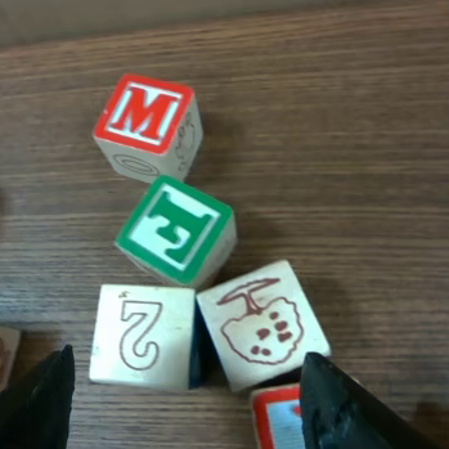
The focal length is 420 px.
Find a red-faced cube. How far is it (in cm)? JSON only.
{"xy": [148, 128], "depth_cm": 15.3}
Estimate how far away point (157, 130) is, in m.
0.152
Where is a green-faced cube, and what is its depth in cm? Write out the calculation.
Position in the image: (178, 237)
Endpoints: (156, 275), (204, 194)
Apparent size = sqrt((204 - 156)**2 + (275 - 194)**2) = 94 px
Real size ~ 3.1 cm
Distance from the camera = focal length * real size / apparent size = 420 * 3.1 / 94 = 13.9 cm
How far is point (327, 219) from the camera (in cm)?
16.3
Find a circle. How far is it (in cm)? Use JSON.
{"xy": [134, 164], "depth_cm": 16.5}
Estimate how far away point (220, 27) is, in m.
0.206
